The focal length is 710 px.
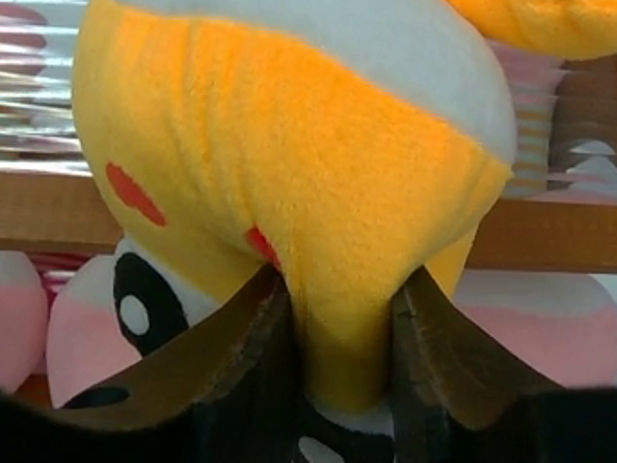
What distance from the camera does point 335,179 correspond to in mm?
111

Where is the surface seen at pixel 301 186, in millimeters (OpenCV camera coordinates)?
(-1, -7, 112)

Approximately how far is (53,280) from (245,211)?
0.191m

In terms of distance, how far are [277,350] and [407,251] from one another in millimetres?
26

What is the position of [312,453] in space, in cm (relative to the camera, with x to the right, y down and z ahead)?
(0.1, 4.1, 13.8)

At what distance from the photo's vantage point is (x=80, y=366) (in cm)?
25.1

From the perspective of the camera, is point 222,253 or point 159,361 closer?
point 159,361

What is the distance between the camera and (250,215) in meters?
0.117

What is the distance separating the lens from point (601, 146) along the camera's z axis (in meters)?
0.224

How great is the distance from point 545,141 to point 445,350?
6.22 inches

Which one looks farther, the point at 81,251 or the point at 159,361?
the point at 81,251

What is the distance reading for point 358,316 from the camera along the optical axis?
0.117 meters

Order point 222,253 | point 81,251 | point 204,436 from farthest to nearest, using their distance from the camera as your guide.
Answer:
point 81,251
point 222,253
point 204,436

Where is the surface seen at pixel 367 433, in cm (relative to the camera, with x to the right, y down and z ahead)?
(1.1, 3.6, 13.1)

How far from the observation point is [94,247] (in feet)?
0.637

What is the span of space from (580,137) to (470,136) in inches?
5.19

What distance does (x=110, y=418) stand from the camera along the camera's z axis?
6.7cm

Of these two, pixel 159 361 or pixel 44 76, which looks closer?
pixel 159 361

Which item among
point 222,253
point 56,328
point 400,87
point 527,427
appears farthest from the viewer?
point 56,328

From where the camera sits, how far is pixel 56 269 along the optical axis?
0.946ft

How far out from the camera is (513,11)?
0.407 feet

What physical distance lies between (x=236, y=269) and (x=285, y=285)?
0.013 metres

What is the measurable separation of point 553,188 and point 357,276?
0.130 metres
